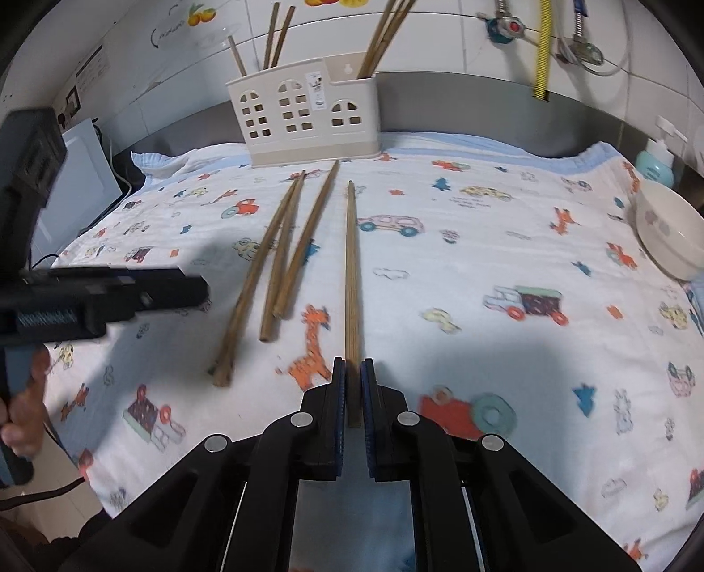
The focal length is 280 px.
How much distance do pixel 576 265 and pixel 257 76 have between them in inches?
15.41

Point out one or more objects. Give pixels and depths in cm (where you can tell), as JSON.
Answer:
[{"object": "printed cloth", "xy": [529, 351], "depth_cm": 12.3}, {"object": "single chopstick", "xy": [351, 279], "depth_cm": 17.3}, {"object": "white bowl", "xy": [672, 235]}, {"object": "utensil holder", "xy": [305, 123], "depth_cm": 30.5}]

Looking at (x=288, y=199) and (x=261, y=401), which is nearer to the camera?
(x=261, y=401)

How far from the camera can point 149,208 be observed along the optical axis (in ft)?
1.160

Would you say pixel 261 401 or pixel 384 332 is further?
pixel 384 332

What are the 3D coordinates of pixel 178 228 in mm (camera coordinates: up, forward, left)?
(70, 274, 203)

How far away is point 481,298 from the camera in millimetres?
153

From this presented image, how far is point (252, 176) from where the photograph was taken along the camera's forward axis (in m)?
0.342

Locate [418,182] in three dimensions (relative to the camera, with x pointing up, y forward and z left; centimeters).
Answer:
(10.7, 26.5, -6.9)

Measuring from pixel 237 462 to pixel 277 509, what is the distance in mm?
25

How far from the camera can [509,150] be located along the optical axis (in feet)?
1.100

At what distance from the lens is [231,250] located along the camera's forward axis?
0.717 feet

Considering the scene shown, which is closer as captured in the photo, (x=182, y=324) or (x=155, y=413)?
(x=155, y=413)

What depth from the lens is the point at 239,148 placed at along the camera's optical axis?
411mm

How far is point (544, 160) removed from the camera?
301mm

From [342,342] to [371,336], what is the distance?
0.053 feet

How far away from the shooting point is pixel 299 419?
2.98 inches

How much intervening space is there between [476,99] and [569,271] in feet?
1.016
